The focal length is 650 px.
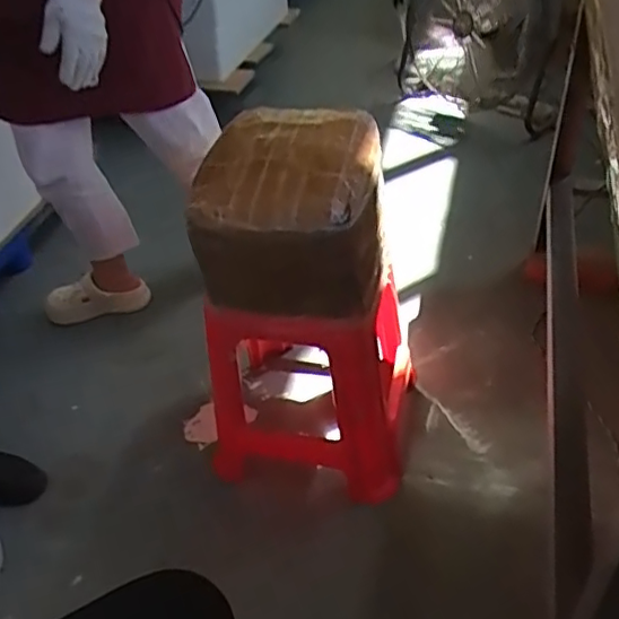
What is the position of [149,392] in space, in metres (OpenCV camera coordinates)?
(-0.357, 0.186, 1.462)

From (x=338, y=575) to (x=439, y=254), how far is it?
884 mm

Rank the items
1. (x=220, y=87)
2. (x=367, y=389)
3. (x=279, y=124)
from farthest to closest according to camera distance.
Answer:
(x=220, y=87), (x=367, y=389), (x=279, y=124)

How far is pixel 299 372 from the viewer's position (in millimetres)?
1511

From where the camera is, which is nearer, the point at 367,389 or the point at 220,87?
the point at 367,389

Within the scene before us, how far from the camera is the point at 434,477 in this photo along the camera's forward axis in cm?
125.0

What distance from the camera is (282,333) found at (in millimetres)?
1028

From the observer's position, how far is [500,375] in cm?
143.6

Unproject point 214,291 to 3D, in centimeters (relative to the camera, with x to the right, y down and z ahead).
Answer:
(-14.3, -2.6, 98.2)

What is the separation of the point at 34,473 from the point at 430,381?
0.846m

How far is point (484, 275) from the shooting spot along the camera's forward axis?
1.653 meters

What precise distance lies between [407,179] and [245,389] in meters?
0.946

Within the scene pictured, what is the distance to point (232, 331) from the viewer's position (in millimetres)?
1030

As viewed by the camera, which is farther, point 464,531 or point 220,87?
point 220,87

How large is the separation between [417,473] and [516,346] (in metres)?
0.417

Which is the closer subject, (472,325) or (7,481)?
(7,481)

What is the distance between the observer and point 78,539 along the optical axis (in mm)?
1266

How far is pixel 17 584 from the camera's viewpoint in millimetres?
1207

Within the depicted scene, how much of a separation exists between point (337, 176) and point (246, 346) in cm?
60.0

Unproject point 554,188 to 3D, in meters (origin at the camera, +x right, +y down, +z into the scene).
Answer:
(0.576, -0.286, 1.539)

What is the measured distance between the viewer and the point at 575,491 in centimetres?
97.3

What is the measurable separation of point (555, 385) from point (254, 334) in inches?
20.10

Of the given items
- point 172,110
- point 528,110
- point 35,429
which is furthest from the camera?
point 528,110
